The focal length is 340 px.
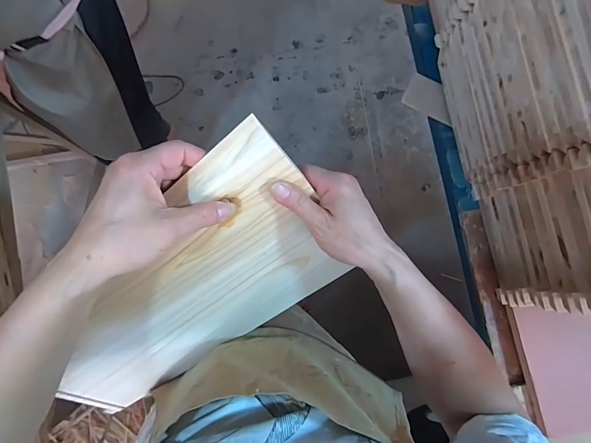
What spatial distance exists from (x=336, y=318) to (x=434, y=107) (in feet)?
3.268

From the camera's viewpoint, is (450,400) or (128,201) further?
(450,400)

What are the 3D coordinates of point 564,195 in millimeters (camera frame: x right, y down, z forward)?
(350, -34, 445)

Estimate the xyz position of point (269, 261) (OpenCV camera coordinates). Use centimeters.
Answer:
(-3.0, 4.7, 39.9)

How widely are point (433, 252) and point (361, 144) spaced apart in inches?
21.56

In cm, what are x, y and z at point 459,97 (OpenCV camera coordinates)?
(27.7, -21.0, 57.8)

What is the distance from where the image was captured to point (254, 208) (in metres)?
0.345

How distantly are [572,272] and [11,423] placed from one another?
631 millimetres

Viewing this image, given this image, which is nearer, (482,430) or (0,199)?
(482,430)

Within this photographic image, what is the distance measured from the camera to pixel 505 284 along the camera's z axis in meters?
0.586

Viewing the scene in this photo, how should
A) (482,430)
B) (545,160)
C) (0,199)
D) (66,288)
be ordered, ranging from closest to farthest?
(66,288) < (482,430) < (545,160) < (0,199)

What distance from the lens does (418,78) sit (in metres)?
0.635

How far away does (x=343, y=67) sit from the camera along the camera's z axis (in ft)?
4.996

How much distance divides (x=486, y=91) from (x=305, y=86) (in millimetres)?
1073

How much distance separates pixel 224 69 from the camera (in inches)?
57.45

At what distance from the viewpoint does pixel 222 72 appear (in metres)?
1.458

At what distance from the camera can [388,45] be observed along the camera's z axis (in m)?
1.538

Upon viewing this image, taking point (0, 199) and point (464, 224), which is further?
point (0, 199)

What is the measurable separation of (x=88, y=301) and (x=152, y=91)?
1339mm

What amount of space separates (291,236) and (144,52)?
1401mm

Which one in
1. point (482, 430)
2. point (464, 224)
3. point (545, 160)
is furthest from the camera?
point (464, 224)

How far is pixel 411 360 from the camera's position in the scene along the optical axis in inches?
15.68

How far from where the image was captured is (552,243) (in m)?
0.477
